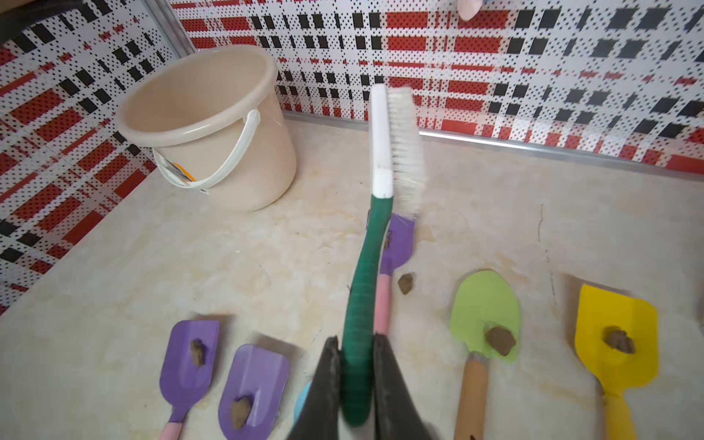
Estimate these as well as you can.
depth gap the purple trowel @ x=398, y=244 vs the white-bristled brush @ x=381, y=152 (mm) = 233
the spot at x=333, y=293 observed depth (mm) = 342
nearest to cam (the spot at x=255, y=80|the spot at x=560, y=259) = spot at x=560, y=259
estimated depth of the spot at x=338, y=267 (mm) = 363
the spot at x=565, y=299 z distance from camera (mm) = 298
